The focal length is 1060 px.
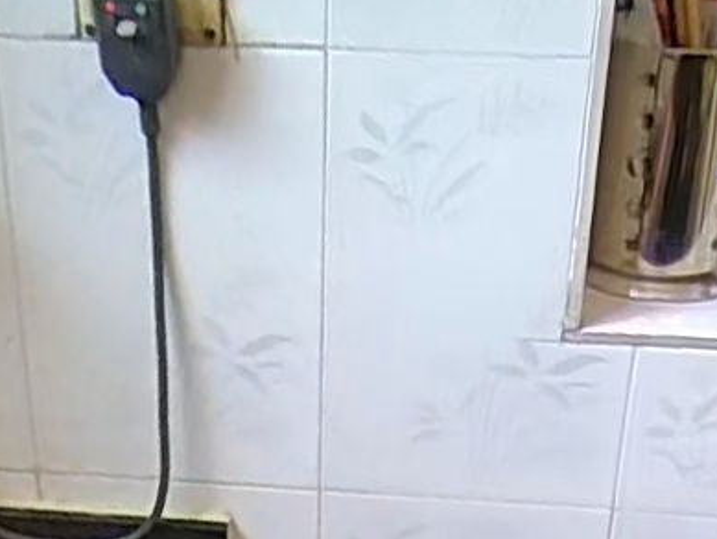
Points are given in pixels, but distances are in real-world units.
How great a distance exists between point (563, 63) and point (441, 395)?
229 millimetres

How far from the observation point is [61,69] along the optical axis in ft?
2.093

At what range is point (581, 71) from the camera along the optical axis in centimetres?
61.7

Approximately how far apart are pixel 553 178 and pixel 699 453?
212 mm

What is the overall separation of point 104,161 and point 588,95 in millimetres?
295

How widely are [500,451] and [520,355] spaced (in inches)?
2.75

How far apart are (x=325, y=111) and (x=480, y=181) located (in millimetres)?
105

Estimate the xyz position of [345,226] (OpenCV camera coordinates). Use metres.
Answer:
(-0.008, -0.027, 0.673)

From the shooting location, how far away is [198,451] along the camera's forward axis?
72.5 cm

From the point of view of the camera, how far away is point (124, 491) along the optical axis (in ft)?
2.408

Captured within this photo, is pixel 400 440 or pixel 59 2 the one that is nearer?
pixel 59 2

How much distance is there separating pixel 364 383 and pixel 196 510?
0.510 feet

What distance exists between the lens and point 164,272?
2.221ft

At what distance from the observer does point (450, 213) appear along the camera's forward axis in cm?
67.8

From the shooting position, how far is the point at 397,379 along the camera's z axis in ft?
2.293

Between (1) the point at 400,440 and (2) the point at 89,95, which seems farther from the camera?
(1) the point at 400,440

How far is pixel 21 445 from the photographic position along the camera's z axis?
739 mm

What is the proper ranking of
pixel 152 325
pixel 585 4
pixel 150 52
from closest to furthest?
1. pixel 585 4
2. pixel 150 52
3. pixel 152 325

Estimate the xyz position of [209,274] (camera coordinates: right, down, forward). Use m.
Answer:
(-0.095, 0.003, 0.677)

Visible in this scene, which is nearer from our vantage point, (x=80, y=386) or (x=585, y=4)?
(x=585, y=4)

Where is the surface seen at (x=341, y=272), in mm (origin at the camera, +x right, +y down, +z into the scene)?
(-11, 2, 680)

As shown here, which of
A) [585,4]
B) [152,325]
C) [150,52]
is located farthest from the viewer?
[152,325]

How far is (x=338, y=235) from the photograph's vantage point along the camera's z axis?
26.48 inches
